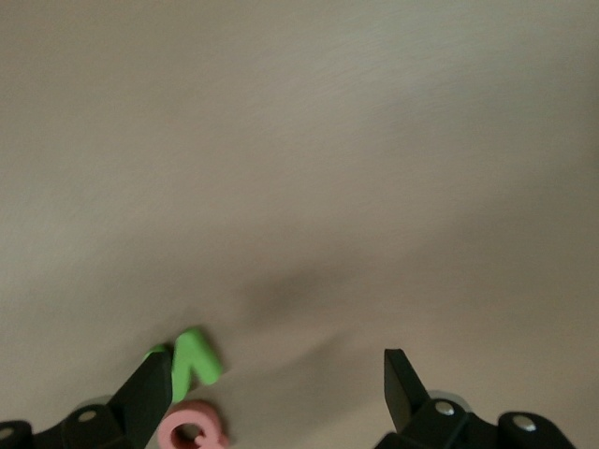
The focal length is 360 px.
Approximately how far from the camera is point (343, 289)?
0.194m

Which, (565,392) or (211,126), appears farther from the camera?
(565,392)

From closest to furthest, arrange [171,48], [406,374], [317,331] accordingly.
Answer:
[406,374] < [171,48] < [317,331]

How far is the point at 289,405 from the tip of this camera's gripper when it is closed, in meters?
0.057

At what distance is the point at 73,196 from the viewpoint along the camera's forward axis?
182mm

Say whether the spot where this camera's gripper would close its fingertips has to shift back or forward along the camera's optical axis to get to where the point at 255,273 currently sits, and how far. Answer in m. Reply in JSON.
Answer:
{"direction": "forward", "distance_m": 0.027}

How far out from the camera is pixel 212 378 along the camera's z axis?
191 mm

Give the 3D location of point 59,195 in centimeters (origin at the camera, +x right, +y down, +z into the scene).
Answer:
(-12.3, -1.6, 18.2)

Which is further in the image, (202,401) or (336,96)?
(202,401)

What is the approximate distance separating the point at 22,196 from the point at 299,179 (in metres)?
0.140

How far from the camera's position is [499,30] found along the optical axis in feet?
0.579

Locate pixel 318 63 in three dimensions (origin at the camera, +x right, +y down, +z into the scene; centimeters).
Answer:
(0.8, -8.0, 17.6)

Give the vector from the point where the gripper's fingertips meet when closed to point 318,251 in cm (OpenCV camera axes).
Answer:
(2.0, -4.7, 2.7)

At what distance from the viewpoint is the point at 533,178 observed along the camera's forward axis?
0.188m

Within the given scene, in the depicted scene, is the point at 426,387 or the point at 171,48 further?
the point at 426,387

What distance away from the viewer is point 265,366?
7.85 inches

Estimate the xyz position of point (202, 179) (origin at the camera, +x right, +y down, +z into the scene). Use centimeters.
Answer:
(-5.0, -2.4, 18.3)

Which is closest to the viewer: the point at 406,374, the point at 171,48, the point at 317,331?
the point at 406,374

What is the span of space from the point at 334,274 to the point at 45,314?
15.5cm

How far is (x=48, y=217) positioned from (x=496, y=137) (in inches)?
9.17

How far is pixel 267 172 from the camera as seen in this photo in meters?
0.183

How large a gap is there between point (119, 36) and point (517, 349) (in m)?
0.265

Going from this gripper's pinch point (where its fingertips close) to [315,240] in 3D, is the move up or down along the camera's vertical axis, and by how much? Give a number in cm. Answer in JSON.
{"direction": "up", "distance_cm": 5.2}

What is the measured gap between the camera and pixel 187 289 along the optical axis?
0.627 ft

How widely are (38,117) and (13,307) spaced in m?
0.100

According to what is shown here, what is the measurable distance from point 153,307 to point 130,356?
0.032m

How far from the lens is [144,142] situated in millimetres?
179
